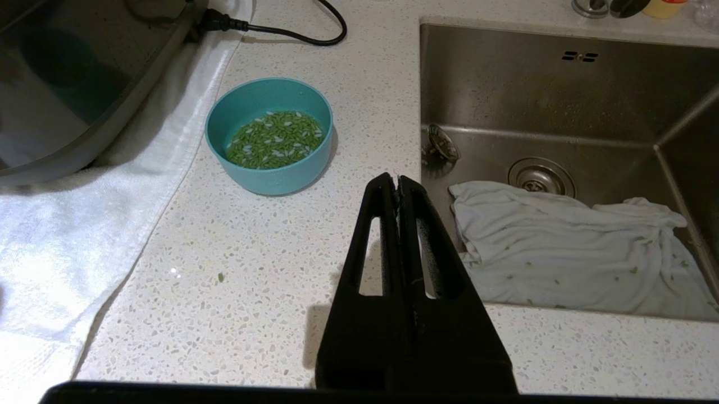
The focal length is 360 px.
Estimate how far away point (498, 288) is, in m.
0.533
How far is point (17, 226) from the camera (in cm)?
31.5
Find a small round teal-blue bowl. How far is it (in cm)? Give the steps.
Location: (260, 96)
Opposite edges: (269, 78), (269, 194)
Size in pixels = 194 - 78 = 116 px
Actual size: about 11.4 cm
Distance from the camera = focal length * actual size / size in pixels = 360 * 11.4 / 116 = 35.4 cm
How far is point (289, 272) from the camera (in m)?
0.313
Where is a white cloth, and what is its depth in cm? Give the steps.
Location: (563, 254)
Opposite edges: (462, 239), (693, 259)
Size in pixels = sqrt((693 - 462)^2 + (259 - 239)^2) = 232 px
Actual size: about 36.4 cm
Distance from the camera = focal length * actual size / size in pixels = 360 * 36.4 / 232 = 56.5 cm
